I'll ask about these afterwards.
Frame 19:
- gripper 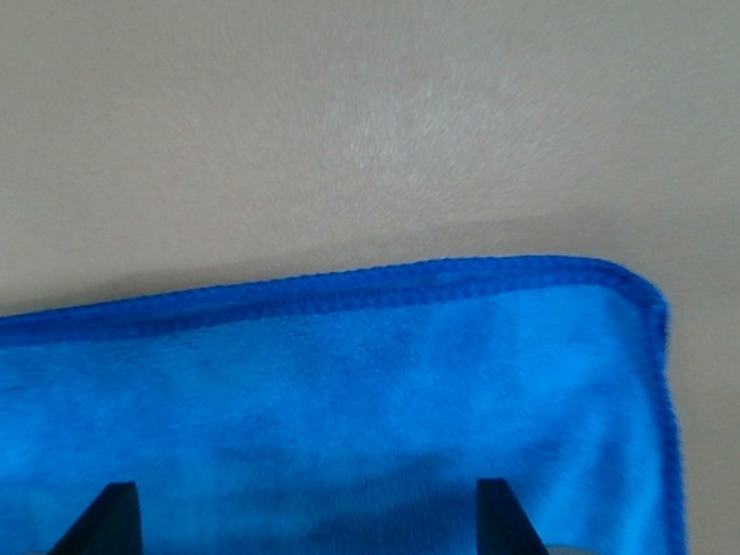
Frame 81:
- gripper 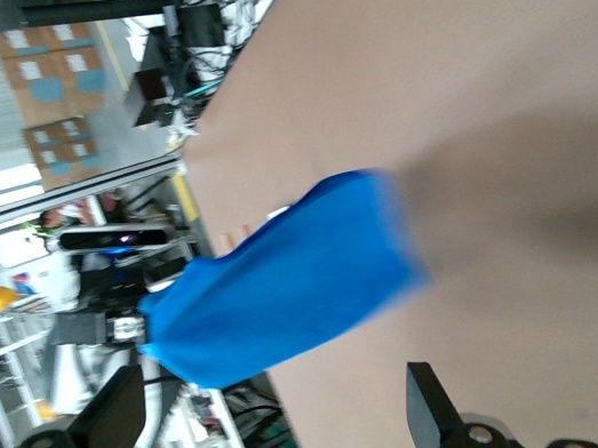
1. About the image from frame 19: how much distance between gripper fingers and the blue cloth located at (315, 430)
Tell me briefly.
About 0.7 in.
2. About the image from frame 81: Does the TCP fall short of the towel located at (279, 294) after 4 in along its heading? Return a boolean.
true
